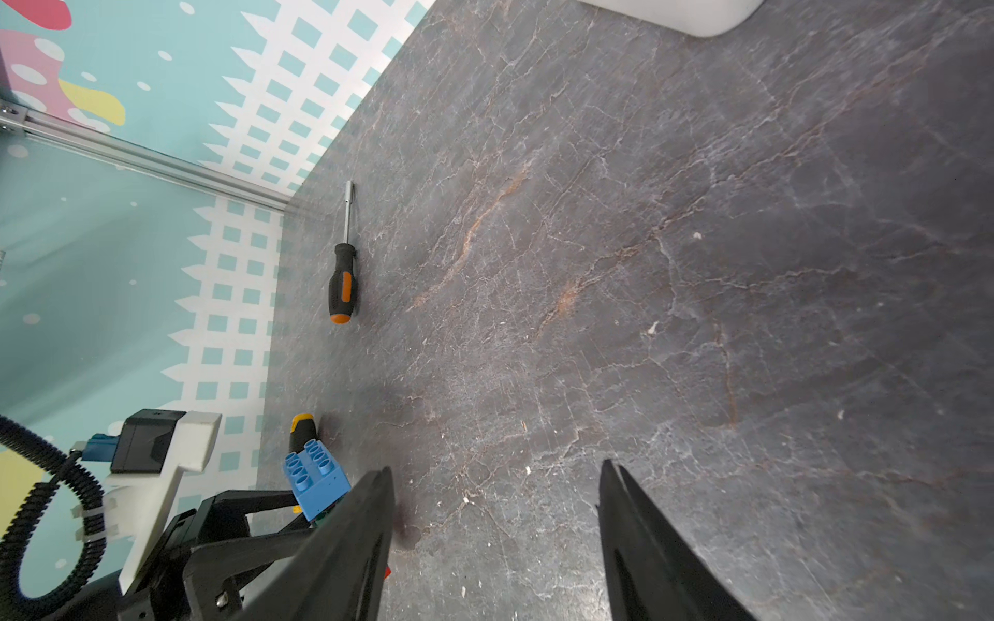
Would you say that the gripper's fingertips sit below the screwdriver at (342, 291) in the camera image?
yes
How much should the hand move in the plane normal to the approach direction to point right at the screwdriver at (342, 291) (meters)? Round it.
0.18 to the left and 0.09 down
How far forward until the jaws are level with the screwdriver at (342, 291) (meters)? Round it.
0.32
